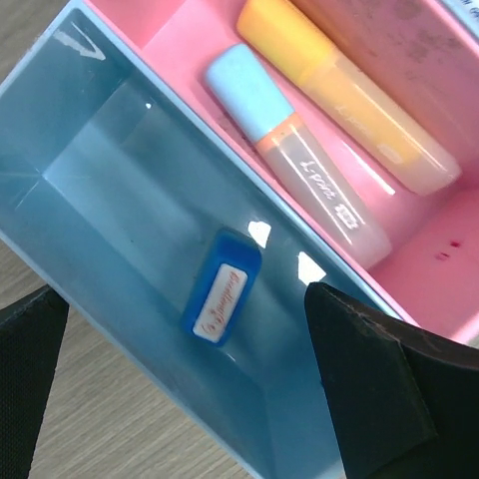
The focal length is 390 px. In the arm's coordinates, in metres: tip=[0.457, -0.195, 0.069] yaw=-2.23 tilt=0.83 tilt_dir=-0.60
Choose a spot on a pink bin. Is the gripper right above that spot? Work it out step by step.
Pink bin: at (469, 259)
Spot straight below the gripper: (198, 274)
Offset right in the image ≈ 0.105 m
Offset up in the image ≈ 0.011 m
Image right, in the arm's axes = (cos(yaw), sin(yaw)) = (cos(-2.23), sin(-2.23)) = (-0.612, -0.790)
Image up, in the arm's axes = (-sin(yaw), cos(yaw)) = (0.790, -0.612)
Move = offset right × image right + offset up × image up = 0.105 × (-0.612, -0.790) + 0.011 × (0.790, -0.612) = (-0.056, -0.090) m
Goal = tip + move = (0.457, -0.195) + (-0.056, -0.090) = (0.401, -0.285) m
Length of the move = √((-0.056)² + (-0.090)²) = 0.106 m
Lined up (within 0.02 m)? 0.106 ≥ 0.02, so no
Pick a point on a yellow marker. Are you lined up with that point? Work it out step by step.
Yellow marker: at (349, 100)
Spot straight below the gripper: (198, 274)
Offset right in the image ≈ 0.068 m
Offset up in the image ≈ 0.079 m
Image right, in the arm's axes = (cos(yaw), sin(yaw)) = (cos(-2.23), sin(-2.23)) = (-0.612, -0.790)
Image up, in the arm's axes = (-sin(yaw), cos(yaw)) = (0.790, -0.612)
Move = offset right × image right + offset up × image up = 0.068 × (-0.612, -0.790) + 0.079 × (0.790, -0.612) = (0.021, -0.102) m
Goal = tip + move = (0.457, -0.195) + (0.021, -0.102) = (0.478, -0.297) m
Length of the move = √(0.021² + (-0.102)²) = 0.104 m
Lined up (within 0.02 m)? 0.104 ≥ 0.02, so no
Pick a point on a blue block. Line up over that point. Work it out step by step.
Blue block: at (222, 285)
Spot straight below the gripper: (198, 274)
Offset right in the image ≈ 0.011 m
Offset up in the image ≈ -0.001 m
Image right, in the arm's axes = (cos(yaw), sin(yaw)) = (cos(-2.23), sin(-2.23)) = (-0.612, -0.790)
Image up, in the arm's axes = (-sin(yaw), cos(yaw)) = (0.790, -0.612)
Move = offset right × image right + offset up × image up = 0.011 × (-0.612, -0.790) + (-0.001) × (0.790, -0.612) = (-0.008, -0.008) m
Goal = tip + move = (0.457, -0.195) + (-0.008, -0.008) = (0.449, -0.203) m
Length of the move = √((-0.008)² + (-0.008)²) = 0.011 m
Lined up before moving (within 0.02 m)? 0.011 < 0.02, so yes
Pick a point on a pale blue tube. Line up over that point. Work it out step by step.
Pale blue tube: at (294, 165)
Spot straight below the gripper: (198, 274)
Offset right in the image ≈ 0.043 m
Offset up in the image ≈ 0.050 m
Image right, in the arm's axes = (cos(yaw), sin(yaw)) = (cos(-2.23), sin(-2.23)) = (-0.612, -0.790)
Image up, in the arm's axes = (-sin(yaw), cos(yaw)) = (0.790, -0.612)
Move = offset right × image right + offset up × image up = 0.043 × (-0.612, -0.790) + 0.050 × (0.790, -0.612) = (0.013, -0.065) m
Goal = tip + move = (0.457, -0.195) + (0.013, -0.065) = (0.470, -0.260) m
Length of the move = √(0.013² + (-0.065)²) = 0.066 m
Lined up before moving (within 0.02 m)? 0.066 ≥ 0.02, so no
